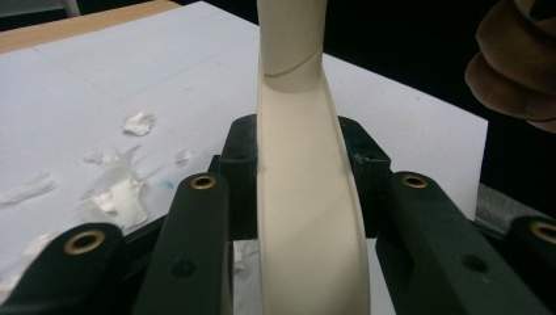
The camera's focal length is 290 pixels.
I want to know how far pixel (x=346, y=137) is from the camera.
about 9.4 centimeters
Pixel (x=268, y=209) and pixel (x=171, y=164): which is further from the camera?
pixel (x=171, y=164)
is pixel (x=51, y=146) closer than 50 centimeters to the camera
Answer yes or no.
yes
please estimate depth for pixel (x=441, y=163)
about 30.0 centimeters
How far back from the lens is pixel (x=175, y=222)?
about 6.3 centimeters
